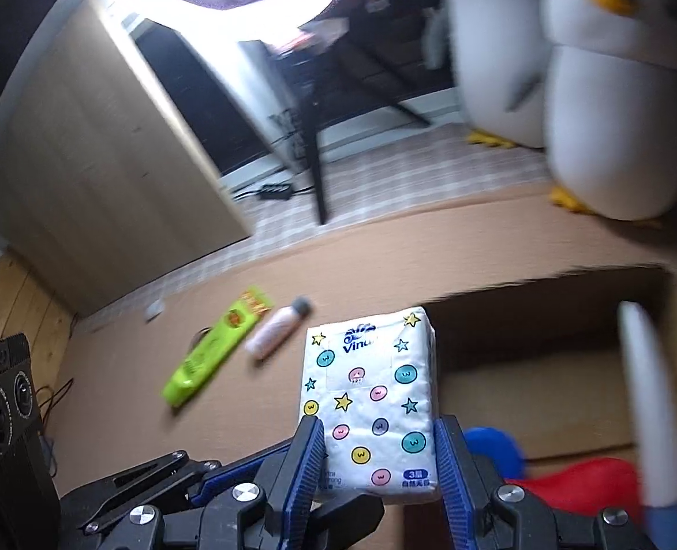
the pink bottle at (277, 329) distance from lens: 318 mm
the green packet at (214, 352) depth (from camera): 349 mm
the white Vinda tissue pack at (370, 395) z distance from camera: 116 mm
which farther the open cardboard box at (551, 284) vs the tripod at (312, 124): the tripod
